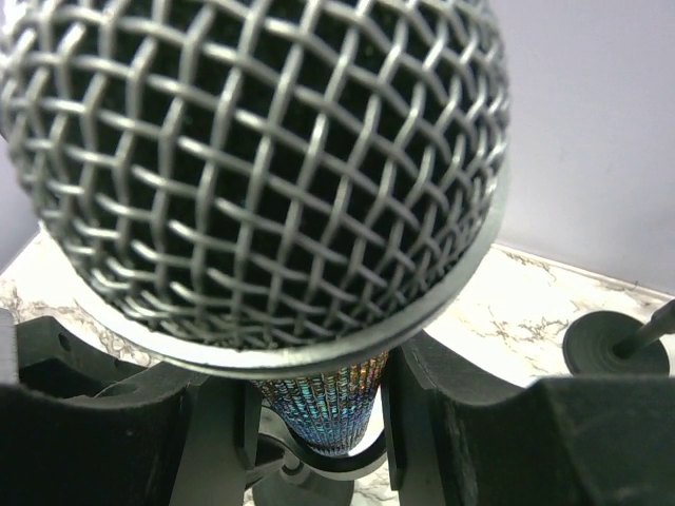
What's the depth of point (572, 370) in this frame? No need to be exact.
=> about 48 cm
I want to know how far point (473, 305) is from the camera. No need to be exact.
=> about 54 cm
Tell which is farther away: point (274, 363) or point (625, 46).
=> point (625, 46)
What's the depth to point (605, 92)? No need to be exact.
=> about 35 cm
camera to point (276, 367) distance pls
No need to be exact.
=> about 6 cm
